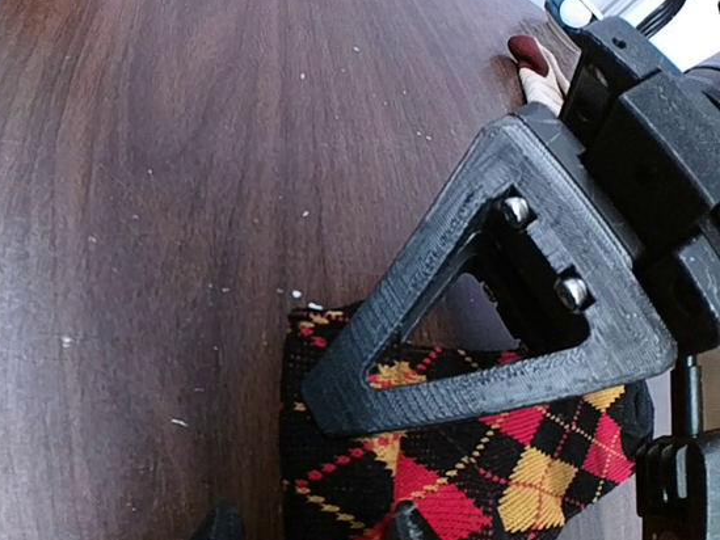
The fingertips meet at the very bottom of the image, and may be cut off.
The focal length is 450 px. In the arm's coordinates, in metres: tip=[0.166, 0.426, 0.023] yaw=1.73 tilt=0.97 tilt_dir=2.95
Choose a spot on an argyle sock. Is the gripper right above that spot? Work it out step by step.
Argyle sock: at (497, 482)
Going straight down, the gripper lands at: (303, 521)
Offset right in the image ≈ 0.069 m
Offset up in the image ≈ 0.005 m
Image right, in the arm's axes = (cos(yaw), sin(yaw)) = (cos(1.73), sin(1.73)) = (-0.159, 0.987)
Image up, in the arm's axes = (-sin(yaw), cos(yaw)) = (-0.987, -0.159)
Move = offset right · image right + offset up · image up = 0.069 · (-0.159, 0.987) + 0.005 · (-0.987, -0.159) = (-0.016, 0.067) m
New position = tip + move = (0.166, 0.426) + (-0.016, 0.067) = (0.150, 0.493) m
Distance to move = √((-0.016)² + 0.067²) = 0.069 m
Lined up (within 0.02 m)? 0.069 ≥ 0.02, so no
